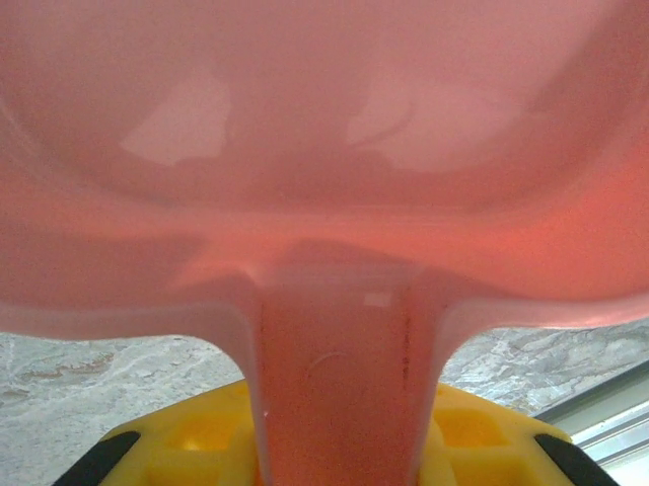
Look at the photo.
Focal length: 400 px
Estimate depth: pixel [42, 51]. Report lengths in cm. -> 7.3 cm
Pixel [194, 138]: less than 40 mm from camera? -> nope
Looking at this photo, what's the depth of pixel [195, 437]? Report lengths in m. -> 0.067 m
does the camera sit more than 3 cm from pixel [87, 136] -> yep
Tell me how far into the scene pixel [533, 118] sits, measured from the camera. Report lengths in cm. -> 7.9 cm
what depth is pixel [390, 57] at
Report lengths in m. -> 0.075 m
